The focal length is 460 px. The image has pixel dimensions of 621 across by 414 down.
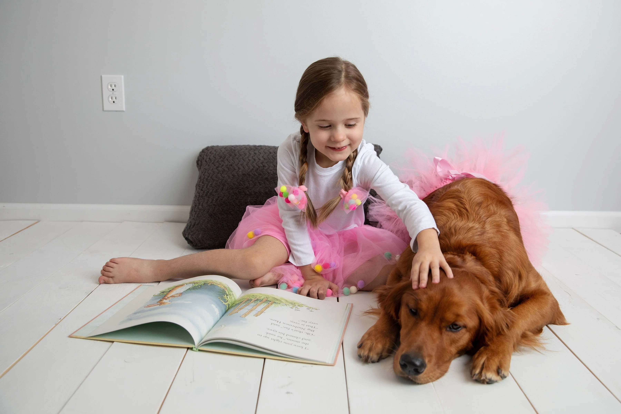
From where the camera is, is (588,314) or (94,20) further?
(94,20)

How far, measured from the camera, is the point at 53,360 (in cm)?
109

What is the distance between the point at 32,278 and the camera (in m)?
1.57

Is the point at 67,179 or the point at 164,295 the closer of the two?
the point at 164,295

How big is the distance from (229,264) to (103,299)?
1.32ft

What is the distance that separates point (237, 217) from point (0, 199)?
47.9 inches

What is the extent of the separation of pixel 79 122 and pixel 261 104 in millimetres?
856

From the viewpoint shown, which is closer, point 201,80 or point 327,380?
point 327,380

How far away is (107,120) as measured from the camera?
84.0 inches

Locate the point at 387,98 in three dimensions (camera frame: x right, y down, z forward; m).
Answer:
(0.35, -0.49, 2.08)

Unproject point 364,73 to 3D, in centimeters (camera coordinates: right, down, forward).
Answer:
(24, -60, 206)

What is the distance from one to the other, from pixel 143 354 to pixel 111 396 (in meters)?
0.16

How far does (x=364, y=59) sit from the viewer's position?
2.03 metres

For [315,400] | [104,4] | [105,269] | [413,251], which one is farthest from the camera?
[104,4]

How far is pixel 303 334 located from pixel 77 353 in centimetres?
56

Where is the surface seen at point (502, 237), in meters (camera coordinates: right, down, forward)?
(0.53, 0.08, 1.27)

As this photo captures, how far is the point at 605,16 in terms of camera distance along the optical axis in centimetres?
200

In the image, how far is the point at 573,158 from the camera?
7.22ft

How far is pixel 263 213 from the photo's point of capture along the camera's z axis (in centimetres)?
177

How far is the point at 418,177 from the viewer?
1.83 metres

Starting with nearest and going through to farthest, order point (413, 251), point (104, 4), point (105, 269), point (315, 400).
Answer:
point (315, 400) → point (413, 251) → point (105, 269) → point (104, 4)

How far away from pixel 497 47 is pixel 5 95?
2230 mm

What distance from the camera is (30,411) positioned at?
93 centimetres
